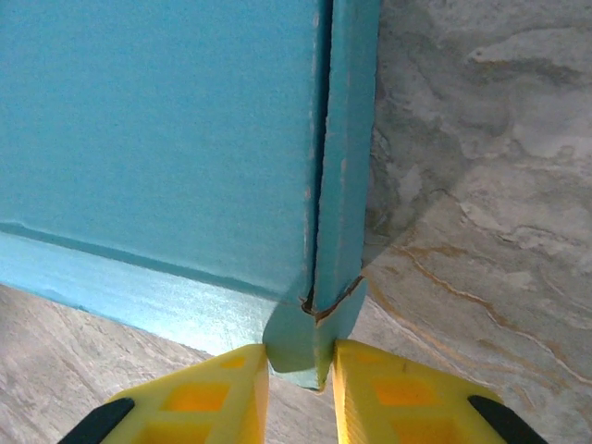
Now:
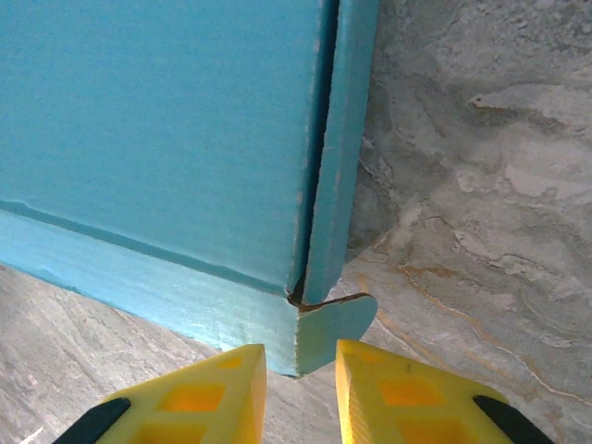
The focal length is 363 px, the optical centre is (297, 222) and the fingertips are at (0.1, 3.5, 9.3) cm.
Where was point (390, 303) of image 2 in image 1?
[395, 290]
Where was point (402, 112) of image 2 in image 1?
[395, 76]
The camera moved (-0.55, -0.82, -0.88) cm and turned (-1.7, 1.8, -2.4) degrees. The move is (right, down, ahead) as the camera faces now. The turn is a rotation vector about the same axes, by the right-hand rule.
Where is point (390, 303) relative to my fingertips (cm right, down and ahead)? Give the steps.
Same point in image 1: (395, 290)
Lens distortion: small
Corrected for the turn = (395, 290) rotated by (1.7, -1.8, 2.4) degrees = (380, 282)
Disparity in y = 282 - 303 = -21 px
Pixels from centre = 282 - 222 = 60 px
Depth = (focal length · move down - pixels from centre · move ahead) / disparity = (363 · (-0.82) - 60 · (-0.88)) / (-21) = (-297.66 - (-52.8)) / (-21) = -244.86 / (-21) = 11.7 cm
Right of the camera = (x - centre x) · depth / focal length = (390 - 297) · 11.7 / 363 = 3.0 cm
Down from the camera = (y - centre y) · depth / focal length = (303 - 222) · 11.7 / 363 = 2.6 cm
Offset = (right, down, depth) - fingertips = (3.0, 2.6, 11.7) - (0.1, 3.5, 9.3) = (2.9, -0.9, 2.4) cm
Is that point where the fingertips would close? no
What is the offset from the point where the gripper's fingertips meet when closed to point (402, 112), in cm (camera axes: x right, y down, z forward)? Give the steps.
Same point in image 1: (395, 76)
Lens distortion: small
Corrected for the turn = (395, 76) rotated by (1.7, -1.8, 2.4) degrees = (390, 69)
Disparity in y = 69 - 112 = -43 px
Pixels from centre = 69 - 222 = -153 px
Depth = (focal length · move down - pixels from centre · move ahead) / disparity = (363 · (-0.82) - (-153) · (-0.88)) / (-43) = (-297.66 - 134.64) / (-43) = -432.3 / (-43) = 10.1 cm
Right of the camera = (x - centre x) · depth / focal length = (402 - 297) · 10.1 / 363 = 2.9 cm
Down from the camera = (y - centre y) · depth / focal length = (112 - 222) · 10.1 / 363 = -3.1 cm
Offset = (right, down, depth) - fingertips = (2.9, -3.1, 10.1) - (0.1, 3.5, 9.3) = (2.8, -6.6, 0.8) cm
Is that point where the fingertips would close? no
